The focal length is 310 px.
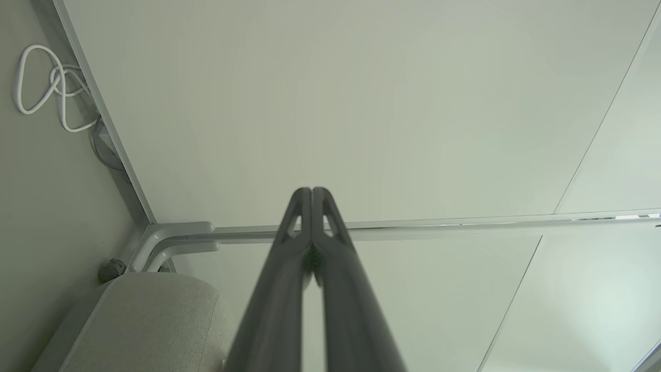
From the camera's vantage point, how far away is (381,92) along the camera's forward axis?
669 mm

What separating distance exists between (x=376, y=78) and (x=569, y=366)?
66.54 inches

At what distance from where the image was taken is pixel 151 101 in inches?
25.62

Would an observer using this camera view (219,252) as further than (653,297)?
No

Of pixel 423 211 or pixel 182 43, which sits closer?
pixel 182 43

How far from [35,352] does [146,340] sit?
9.40 inches

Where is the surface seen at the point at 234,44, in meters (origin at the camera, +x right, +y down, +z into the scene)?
(-0.191, -0.283, 0.594)

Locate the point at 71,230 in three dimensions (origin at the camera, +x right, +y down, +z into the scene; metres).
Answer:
(-0.566, 0.097, 0.640)

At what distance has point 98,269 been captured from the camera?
718 mm

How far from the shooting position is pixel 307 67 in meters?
0.628

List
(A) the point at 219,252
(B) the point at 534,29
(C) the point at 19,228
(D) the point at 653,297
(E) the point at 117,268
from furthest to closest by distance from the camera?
(D) the point at 653,297, (A) the point at 219,252, (E) the point at 117,268, (B) the point at 534,29, (C) the point at 19,228

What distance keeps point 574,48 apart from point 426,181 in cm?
42.8

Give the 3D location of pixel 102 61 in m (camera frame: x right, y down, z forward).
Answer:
(-0.469, -0.257, 0.595)

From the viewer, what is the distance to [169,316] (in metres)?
0.577

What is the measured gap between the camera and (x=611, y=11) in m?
0.601

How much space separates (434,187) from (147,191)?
76.1cm

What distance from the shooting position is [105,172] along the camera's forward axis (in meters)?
0.751

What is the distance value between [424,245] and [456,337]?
55.6cm

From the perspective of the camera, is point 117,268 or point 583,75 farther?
point 117,268

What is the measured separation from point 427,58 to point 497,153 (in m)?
0.323

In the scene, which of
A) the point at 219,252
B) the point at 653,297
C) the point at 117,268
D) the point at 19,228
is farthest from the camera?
the point at 653,297

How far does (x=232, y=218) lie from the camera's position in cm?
85.6

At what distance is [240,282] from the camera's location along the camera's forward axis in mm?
1008
